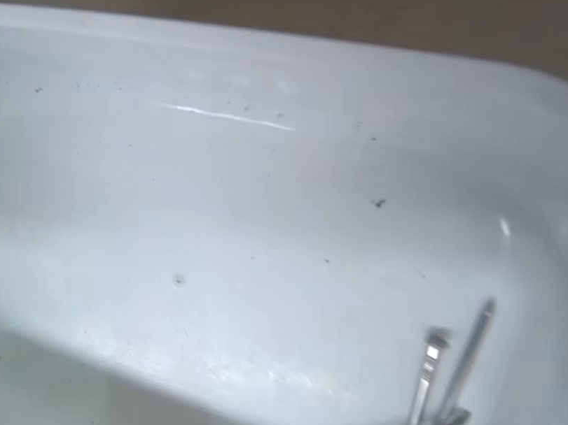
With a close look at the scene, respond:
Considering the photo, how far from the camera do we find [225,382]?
0.651ft

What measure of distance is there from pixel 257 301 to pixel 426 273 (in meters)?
0.06

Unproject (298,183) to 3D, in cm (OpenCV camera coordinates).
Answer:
(0.3, -1.0, 18.5)

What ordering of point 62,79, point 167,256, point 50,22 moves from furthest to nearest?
point 167,256
point 62,79
point 50,22

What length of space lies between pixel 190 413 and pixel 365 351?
0.248 ft

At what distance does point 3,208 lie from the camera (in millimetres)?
195

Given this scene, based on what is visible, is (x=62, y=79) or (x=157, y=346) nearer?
(x=62, y=79)

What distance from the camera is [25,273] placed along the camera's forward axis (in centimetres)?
20.1

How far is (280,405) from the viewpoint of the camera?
0.650ft

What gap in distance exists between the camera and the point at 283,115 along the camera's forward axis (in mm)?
177

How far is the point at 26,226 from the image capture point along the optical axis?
0.20m

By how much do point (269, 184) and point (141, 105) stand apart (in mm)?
58

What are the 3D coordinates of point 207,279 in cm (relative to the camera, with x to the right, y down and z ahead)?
(-3.2, 2.6, 19.5)

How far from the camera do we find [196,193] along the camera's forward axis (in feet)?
0.62

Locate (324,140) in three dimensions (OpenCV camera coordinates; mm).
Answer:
(12, -24, 179)

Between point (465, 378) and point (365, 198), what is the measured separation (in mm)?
67

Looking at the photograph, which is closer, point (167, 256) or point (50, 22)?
point (50, 22)

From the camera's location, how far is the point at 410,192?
18.0 centimetres

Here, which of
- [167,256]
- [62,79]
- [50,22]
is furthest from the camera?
[167,256]

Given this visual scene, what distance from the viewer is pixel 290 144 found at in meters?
0.18

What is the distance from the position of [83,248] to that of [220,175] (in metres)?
0.07

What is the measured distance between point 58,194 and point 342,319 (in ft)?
0.42
